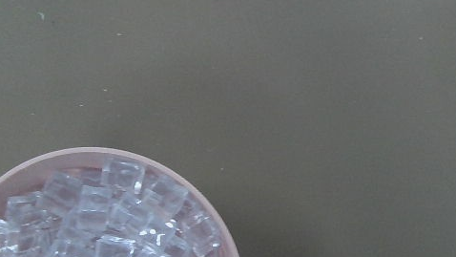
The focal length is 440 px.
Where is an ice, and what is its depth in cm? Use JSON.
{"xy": [114, 249], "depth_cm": 31.8}
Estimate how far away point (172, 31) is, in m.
0.384
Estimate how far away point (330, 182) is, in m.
0.381
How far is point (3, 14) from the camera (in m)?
0.386
